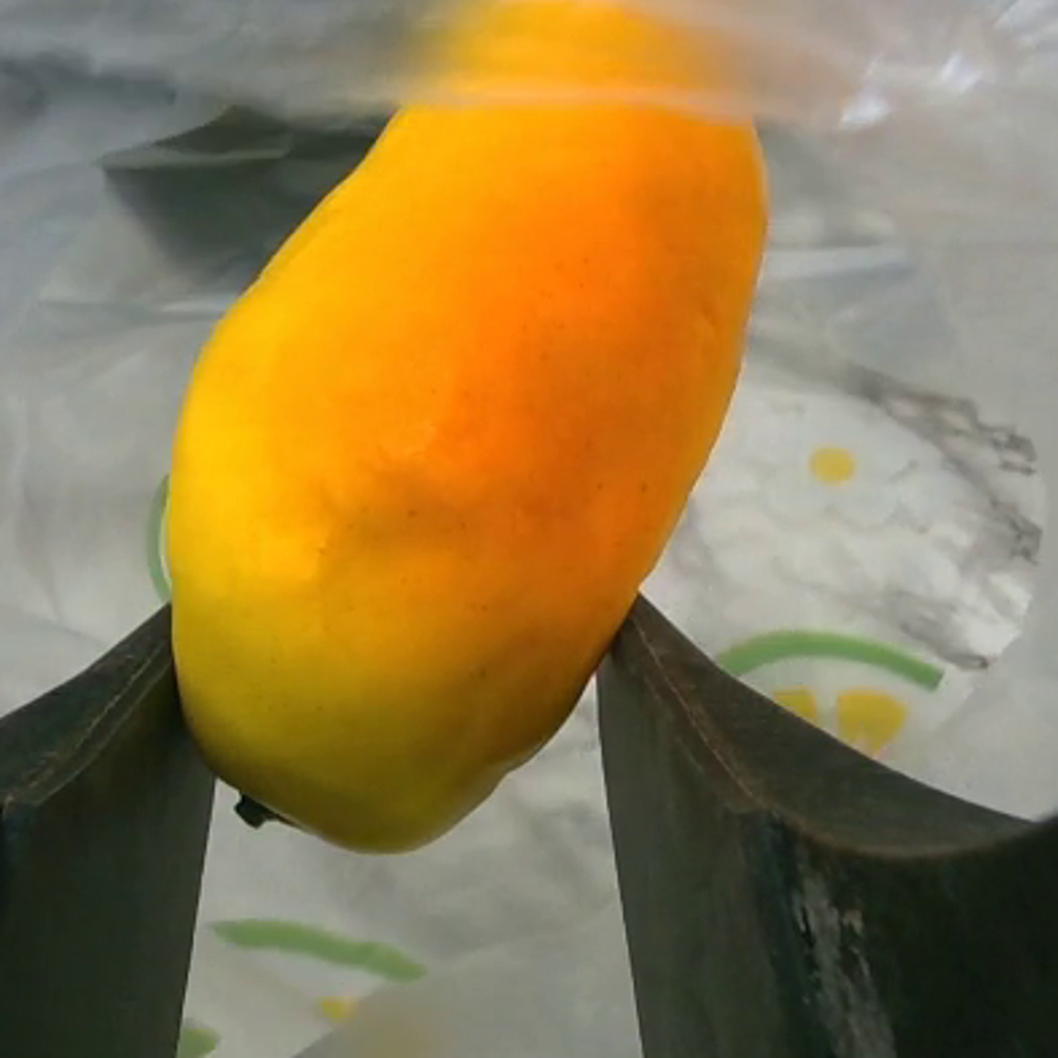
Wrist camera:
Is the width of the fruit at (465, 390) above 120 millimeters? no
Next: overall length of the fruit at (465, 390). I'd put the fruit at (465, 390) at 105 millimeters.
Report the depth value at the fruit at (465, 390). Approximately 105 millimeters.
